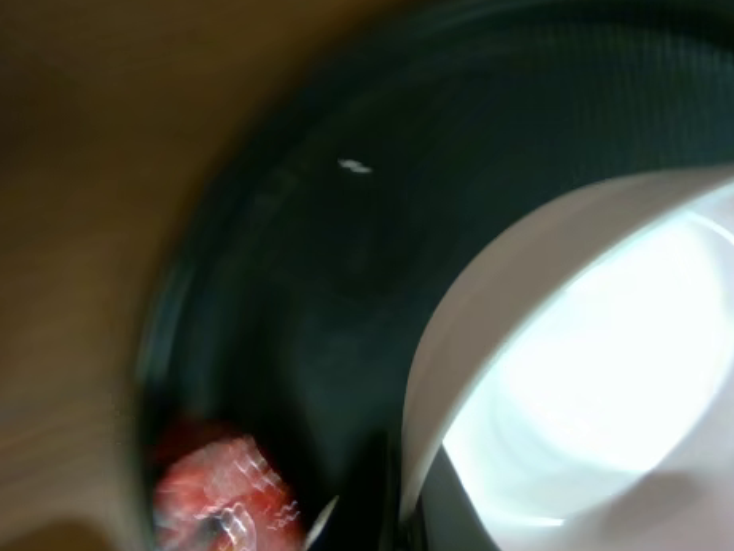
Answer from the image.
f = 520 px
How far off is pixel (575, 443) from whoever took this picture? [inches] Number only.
5.2
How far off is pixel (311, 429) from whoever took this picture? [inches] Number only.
8.9
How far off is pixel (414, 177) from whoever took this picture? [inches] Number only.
8.4
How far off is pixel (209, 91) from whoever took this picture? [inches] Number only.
8.7
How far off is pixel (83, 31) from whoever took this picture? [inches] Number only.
8.7
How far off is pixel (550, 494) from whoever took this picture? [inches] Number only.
5.3
